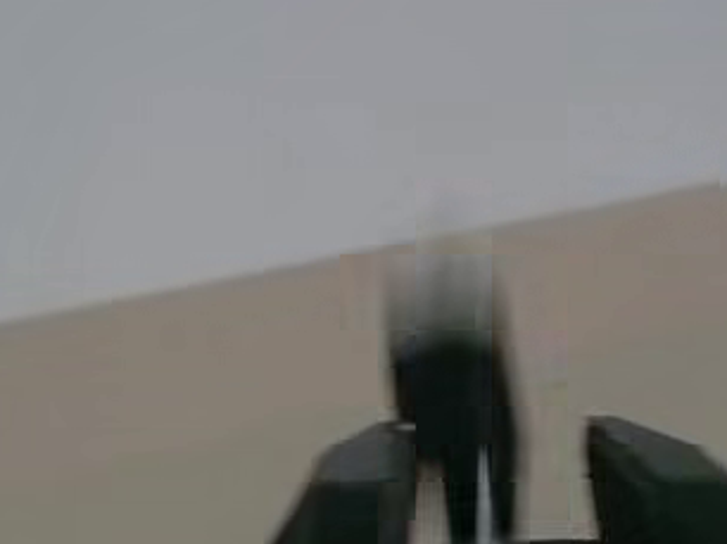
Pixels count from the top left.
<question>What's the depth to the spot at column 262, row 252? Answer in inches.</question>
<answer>The spot at column 262, row 252 sits about 22.9 inches away.</answer>
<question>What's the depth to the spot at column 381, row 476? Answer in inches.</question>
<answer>The spot at column 381, row 476 sits about 3.2 inches away.</answer>
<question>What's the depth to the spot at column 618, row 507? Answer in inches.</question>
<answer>The spot at column 618, row 507 sits about 3.0 inches away.</answer>
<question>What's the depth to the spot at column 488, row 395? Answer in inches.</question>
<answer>The spot at column 488, row 395 sits about 3.9 inches away.</answer>
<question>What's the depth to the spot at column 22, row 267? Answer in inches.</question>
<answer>The spot at column 22, row 267 sits about 21.2 inches away.</answer>
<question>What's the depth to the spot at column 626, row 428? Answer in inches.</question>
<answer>The spot at column 626, row 428 sits about 3.5 inches away.</answer>
